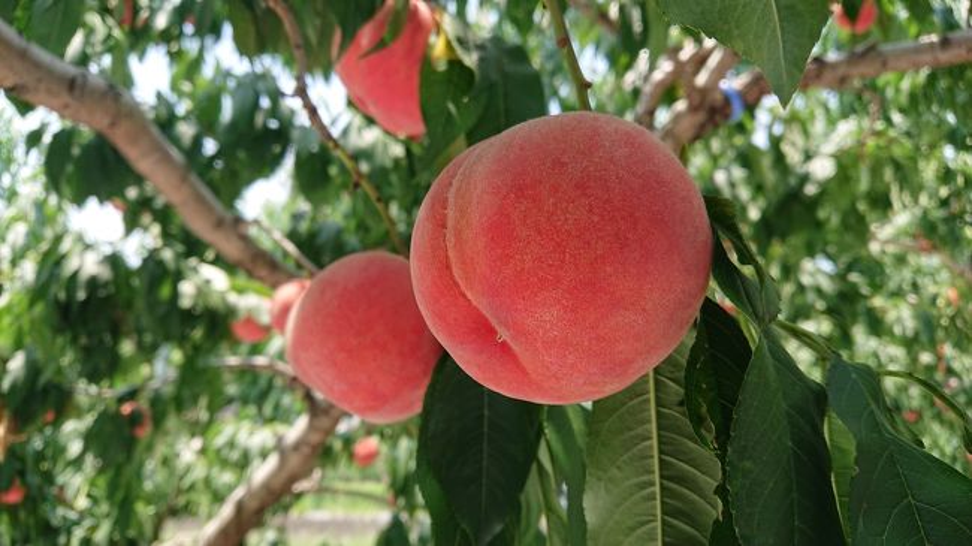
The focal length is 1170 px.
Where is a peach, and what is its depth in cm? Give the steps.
Pixel: (561, 256)
Edge pixels: (429, 322), (696, 190)
Apparent span = √((696 − 429)² + (322 − 190)²) = 298 px
Actual span ≈ 8.4 cm
Depth = focal length × actual span / apparent span = 1170 × 8.4 / 298 = 33.0 cm
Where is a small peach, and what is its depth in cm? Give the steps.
Pixel: (364, 338)
Edge pixels: (340, 259), (389, 421)
Apparent span = √((389 − 340)² + (421 − 259)²) = 169 px
Actual span ≈ 6.9 cm
Depth = focal length × actual span / apparent span = 1170 × 6.9 / 169 = 47.8 cm
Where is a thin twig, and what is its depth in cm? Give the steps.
Pixel: (287, 246)
Edge pixels: (250, 220), (317, 271)
Apparent span = √((317 − 250)² + (271 − 220)²) = 84 px
Actual span ≈ 4.7 cm
Depth = focal length × actual span / apparent span = 1170 × 4.7 / 84 = 65.5 cm
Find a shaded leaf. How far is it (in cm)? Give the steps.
Pixel: (715, 373)
Edge pixels: (718, 304), (720, 456)
Apparent span = √((720 − 718)² + (456 − 304)²) = 152 px
Actual span ≈ 4.5 cm
Depth = focal length × actual span / apparent span = 1170 × 4.5 / 152 = 34.6 cm
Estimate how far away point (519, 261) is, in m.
0.325
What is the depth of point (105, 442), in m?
0.831
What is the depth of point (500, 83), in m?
0.454
